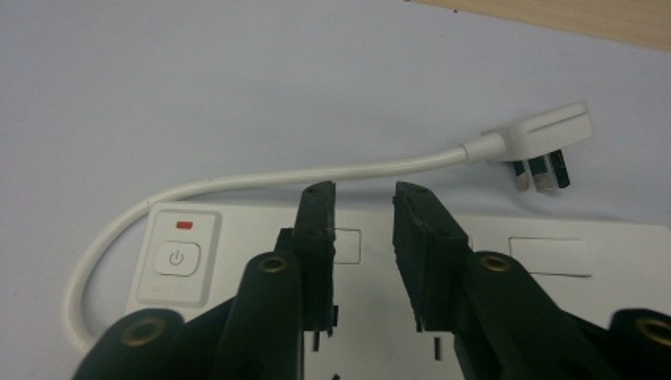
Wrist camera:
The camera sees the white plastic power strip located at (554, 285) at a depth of 128 mm.
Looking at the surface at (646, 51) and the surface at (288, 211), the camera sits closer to the surface at (288, 211).
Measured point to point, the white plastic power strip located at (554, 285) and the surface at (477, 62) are 129 mm apart.
